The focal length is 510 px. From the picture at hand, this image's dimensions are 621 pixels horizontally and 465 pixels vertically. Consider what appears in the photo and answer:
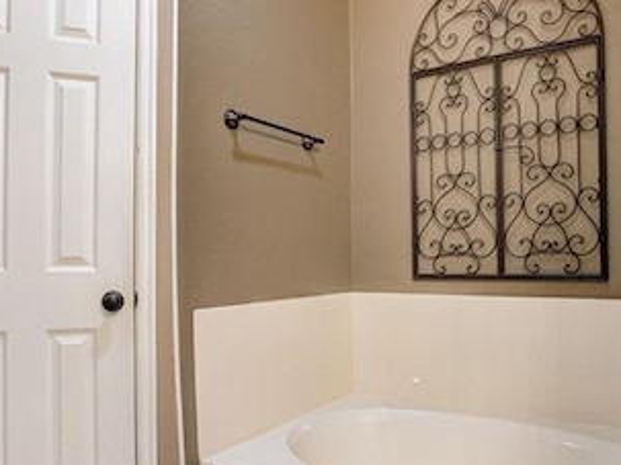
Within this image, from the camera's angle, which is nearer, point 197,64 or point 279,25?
point 197,64

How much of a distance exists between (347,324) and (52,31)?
5.01 feet

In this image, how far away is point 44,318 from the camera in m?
1.51

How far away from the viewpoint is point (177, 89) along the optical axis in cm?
167

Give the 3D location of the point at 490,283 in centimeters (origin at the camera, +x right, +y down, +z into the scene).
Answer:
(73, 21, 201)

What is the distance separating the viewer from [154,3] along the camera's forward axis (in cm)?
164

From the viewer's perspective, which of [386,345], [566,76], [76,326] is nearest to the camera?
[76,326]

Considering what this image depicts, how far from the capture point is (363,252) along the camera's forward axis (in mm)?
2345

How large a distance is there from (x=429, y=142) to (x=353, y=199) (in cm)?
43

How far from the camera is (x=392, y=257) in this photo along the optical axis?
7.44ft

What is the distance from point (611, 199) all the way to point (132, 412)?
174cm

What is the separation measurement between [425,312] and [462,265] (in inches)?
9.9

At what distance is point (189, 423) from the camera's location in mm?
1638

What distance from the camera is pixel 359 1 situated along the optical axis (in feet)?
7.99

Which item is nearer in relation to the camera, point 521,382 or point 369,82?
point 521,382

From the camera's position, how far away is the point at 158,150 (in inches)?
63.8

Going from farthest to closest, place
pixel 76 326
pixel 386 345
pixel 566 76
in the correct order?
pixel 386 345 → pixel 566 76 → pixel 76 326

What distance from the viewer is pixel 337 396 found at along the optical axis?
86.7 inches

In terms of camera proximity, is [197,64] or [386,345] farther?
[386,345]

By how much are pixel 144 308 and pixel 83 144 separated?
1.67 feet

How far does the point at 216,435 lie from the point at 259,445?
15 cm

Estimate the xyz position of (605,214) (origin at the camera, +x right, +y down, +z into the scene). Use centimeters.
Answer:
(106, -6, 176)

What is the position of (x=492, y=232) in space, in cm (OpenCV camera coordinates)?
(73, 0, 200)
